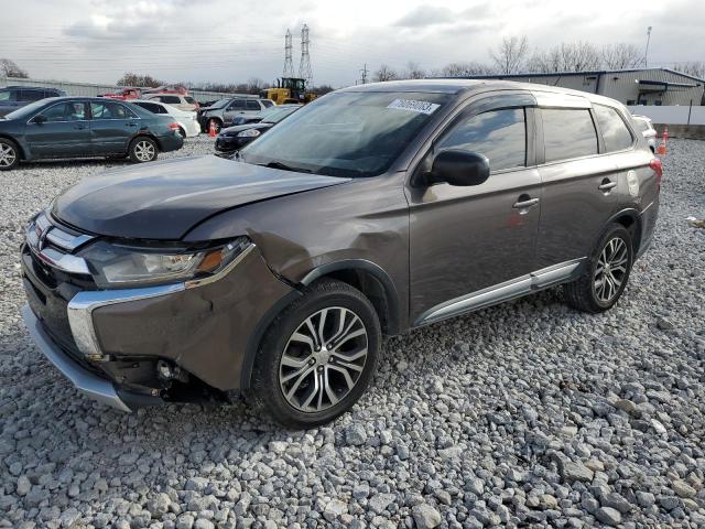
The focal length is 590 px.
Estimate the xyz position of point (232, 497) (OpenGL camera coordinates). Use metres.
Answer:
(-0.52, -1.02, -2.60)

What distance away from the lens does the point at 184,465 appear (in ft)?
9.18

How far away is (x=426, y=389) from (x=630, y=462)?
115 cm

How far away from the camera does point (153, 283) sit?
8.28 ft

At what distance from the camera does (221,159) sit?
12.8ft

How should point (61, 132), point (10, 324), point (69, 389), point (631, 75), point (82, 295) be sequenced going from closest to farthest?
point (82, 295), point (69, 389), point (10, 324), point (61, 132), point (631, 75)

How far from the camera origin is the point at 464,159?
307 centimetres

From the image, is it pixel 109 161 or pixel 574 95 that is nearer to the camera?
pixel 574 95

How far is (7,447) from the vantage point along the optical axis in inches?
113

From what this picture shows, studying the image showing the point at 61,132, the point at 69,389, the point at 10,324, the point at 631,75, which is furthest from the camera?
the point at 631,75

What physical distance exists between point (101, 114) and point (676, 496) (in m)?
13.0

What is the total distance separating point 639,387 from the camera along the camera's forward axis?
3.67 metres

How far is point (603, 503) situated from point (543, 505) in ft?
0.91

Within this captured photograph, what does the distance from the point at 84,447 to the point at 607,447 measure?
8.63 feet

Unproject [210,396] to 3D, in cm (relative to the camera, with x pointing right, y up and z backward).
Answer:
(-68, -63, -283)

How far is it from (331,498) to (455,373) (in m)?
1.44

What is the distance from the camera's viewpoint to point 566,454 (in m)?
2.97

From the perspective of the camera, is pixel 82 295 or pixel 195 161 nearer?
pixel 82 295

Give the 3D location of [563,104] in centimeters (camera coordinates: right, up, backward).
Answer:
(152, 116, -427)

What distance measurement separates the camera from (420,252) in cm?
329

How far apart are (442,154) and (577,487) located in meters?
1.75

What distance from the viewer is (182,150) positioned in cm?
1739

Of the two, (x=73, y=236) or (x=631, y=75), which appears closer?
(x=73, y=236)
